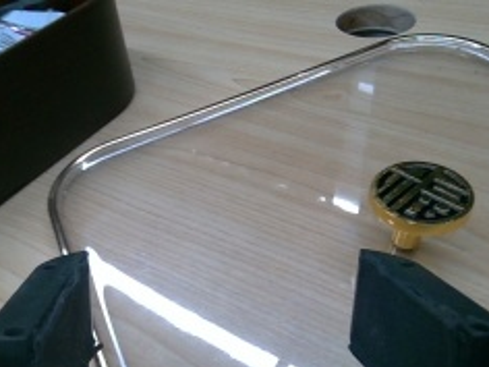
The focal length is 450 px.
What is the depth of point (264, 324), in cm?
16.3
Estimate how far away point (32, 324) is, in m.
0.069
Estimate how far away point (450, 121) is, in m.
0.221
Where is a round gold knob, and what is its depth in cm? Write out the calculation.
Location: (421, 191)
Endpoints: (380, 219), (462, 178)
Size in pixels = sqrt((462 - 380)^2 + (219 - 178)^2) = 92 px
Actual size: about 3.3 cm
Distance from the camera = focal length * actual size / size in pixels = 450 * 3.3 / 92 = 16.1 cm
